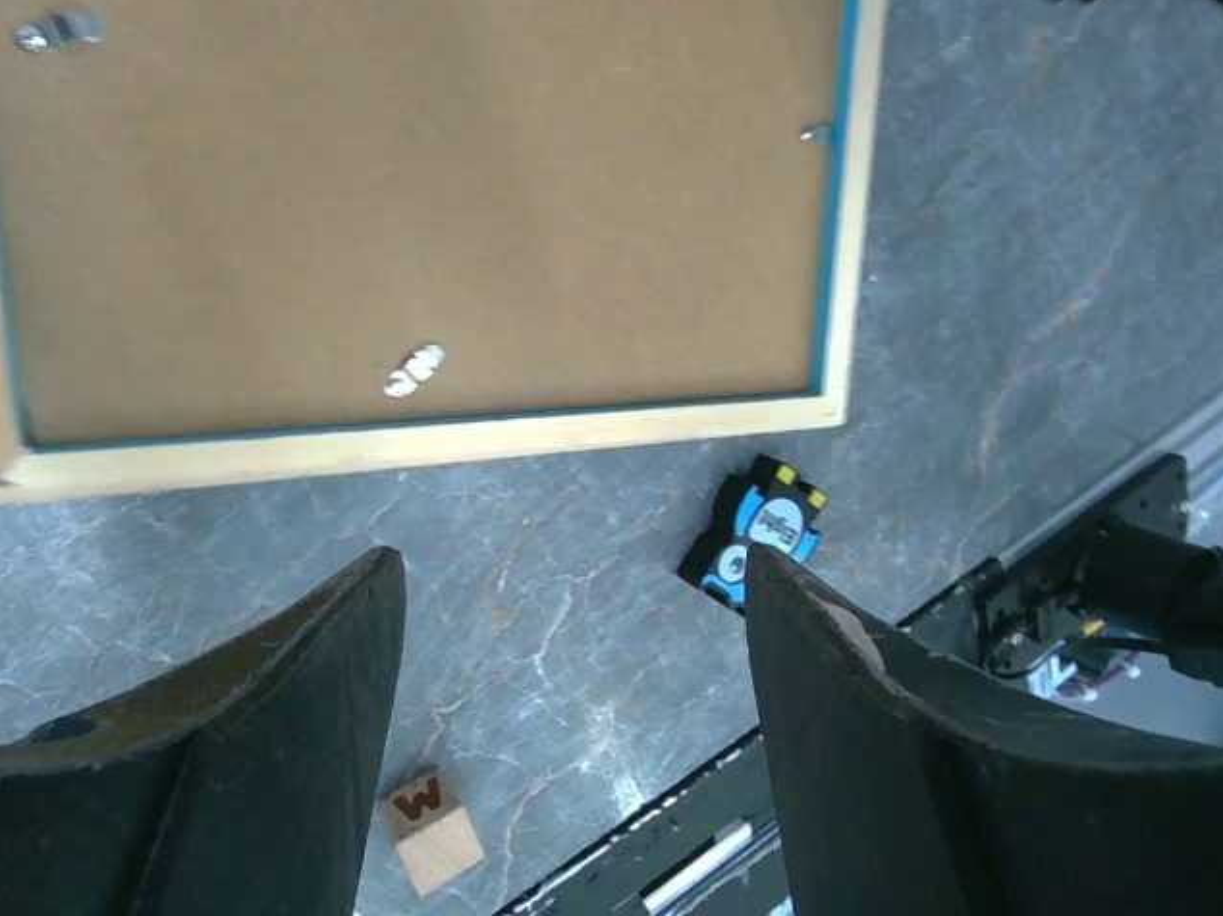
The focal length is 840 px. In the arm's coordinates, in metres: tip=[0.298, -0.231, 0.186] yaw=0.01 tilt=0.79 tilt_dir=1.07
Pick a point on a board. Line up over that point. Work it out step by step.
Board: at (288, 188)
Spot straight below the gripper: (368, 423)
Gap right in the image ≈ -0.021 m
Gap up in the image ≈ 0.079 m
Image right, in the arm's axes = (cos(yaw), sin(yaw)) = (cos(0.01), sin(0.01)) = (1.000, 0.010)
Image up, in the arm's axes = (-sin(yaw), cos(yaw)) = (-0.010, 1.000)
Move = gap right · image right + gap up · image up = -0.021 · (1.000, 0.010) + 0.079 · (-0.010, 1.000) = (-0.022, 0.079) m
New position = tip + move = (0.298, -0.231) + (-0.022, 0.079) = (0.276, -0.152) m
Distance to move = √((-0.022)² + 0.079²) = 0.082 m
Lined up to begin with (within 0.02 m)? 0.082 ≥ 0.02, so no
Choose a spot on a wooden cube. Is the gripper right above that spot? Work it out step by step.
Wooden cube: at (434, 839)
Spot straight below the gripper: (368, 423)
Gap right in the image ≈ 0.013 m
Gap up in the image ≈ -0.164 m
Image right, in the arm's axes = (cos(yaw), sin(yaw)) = (cos(0.01), sin(0.01)) = (1.000, 0.010)
Image up, in the arm's axes = (-sin(yaw), cos(yaw)) = (-0.010, 1.000)
Move = gap right · image right + gap up · image up = 0.013 · (1.000, 0.010) + (-0.164) · (-0.010, 1.000) = (0.015, -0.164) m
New position = tip + move = (0.298, -0.231) + (0.015, -0.164) = (0.313, -0.395) m
Distance to move = √(0.015² + (-0.164)²) = 0.165 m
Lined up (within 0.02 m)? 0.165 ≥ 0.02, so no
